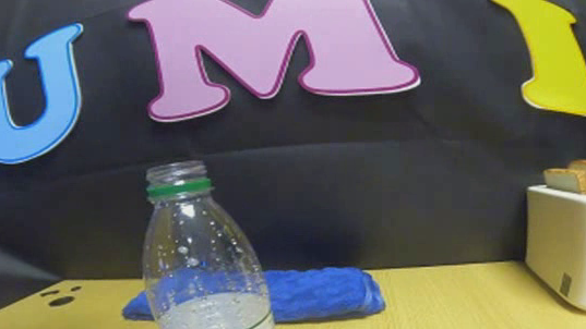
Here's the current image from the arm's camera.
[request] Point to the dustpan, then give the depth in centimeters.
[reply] dustpan not visible
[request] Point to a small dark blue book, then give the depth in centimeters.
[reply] no small dark blue book in this image
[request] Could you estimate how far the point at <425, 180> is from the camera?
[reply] 55.9 centimetres
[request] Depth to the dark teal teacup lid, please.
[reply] no dark teal teacup lid in this image
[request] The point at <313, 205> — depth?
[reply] 57.4 centimetres
